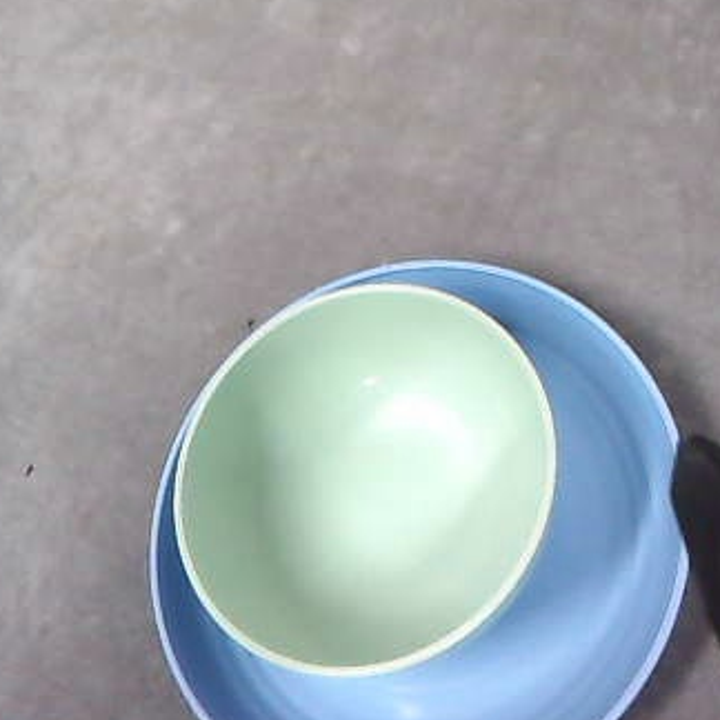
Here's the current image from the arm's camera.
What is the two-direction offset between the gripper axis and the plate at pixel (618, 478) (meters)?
right 0.111, then down 0.140

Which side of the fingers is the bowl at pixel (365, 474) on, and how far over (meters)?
right 0.024

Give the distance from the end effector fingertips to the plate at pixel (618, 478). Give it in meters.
0.266

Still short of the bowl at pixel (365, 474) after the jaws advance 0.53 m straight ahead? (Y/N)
N

